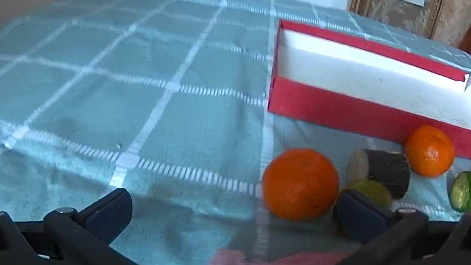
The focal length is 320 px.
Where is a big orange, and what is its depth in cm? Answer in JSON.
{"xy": [300, 183], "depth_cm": 15.9}
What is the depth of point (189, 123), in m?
0.24
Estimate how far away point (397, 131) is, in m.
0.25
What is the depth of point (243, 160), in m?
0.21
